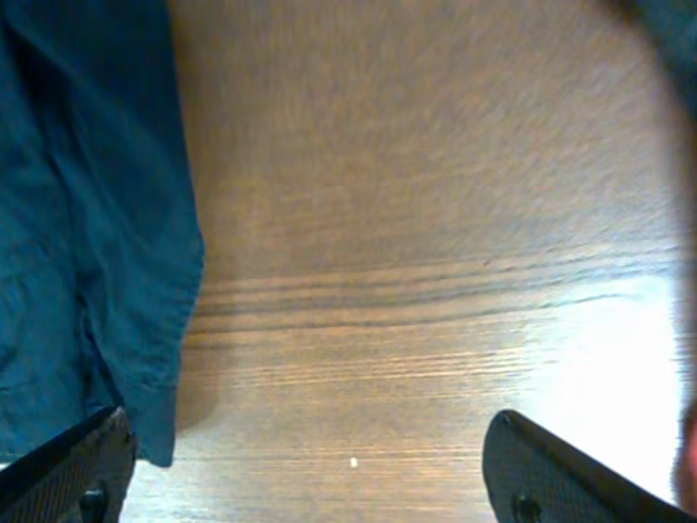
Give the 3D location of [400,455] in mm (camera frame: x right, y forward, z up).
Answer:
(26, 247, -100)

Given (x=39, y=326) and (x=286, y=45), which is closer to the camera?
(x=286, y=45)

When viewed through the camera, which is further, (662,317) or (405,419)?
(405,419)

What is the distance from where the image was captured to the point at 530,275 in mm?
217

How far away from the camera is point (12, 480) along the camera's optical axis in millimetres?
59

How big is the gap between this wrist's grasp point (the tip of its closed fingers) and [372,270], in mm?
138

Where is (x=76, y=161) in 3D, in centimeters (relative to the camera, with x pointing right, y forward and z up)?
(-12.8, 21.1, 4.7)

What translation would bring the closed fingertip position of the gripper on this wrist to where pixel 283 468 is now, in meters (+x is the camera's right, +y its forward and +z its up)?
(-0.028, 0.165, -0.081)

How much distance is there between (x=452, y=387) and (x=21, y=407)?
0.767 feet

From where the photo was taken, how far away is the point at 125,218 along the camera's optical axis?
21.2 cm

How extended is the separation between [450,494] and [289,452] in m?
0.087

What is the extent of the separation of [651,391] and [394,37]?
19.3 cm

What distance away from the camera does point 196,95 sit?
0.730ft

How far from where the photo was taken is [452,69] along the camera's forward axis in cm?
20.4

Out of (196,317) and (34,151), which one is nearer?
(34,151)

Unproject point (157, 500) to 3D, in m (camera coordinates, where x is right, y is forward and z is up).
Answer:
(-0.118, 0.280, -0.147)

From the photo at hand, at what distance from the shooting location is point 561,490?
0.071 m

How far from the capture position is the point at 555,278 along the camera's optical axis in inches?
8.51

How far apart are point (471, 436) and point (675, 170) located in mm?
147

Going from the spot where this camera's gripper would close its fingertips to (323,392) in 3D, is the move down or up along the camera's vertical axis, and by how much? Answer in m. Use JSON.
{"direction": "down", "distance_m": 0.034}

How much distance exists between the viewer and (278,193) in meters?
0.227

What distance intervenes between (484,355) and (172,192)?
165 mm

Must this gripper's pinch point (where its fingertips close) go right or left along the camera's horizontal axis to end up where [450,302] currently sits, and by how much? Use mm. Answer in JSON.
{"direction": "right", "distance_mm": 56}

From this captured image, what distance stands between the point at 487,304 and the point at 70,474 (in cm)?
18.8

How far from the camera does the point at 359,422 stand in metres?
0.246
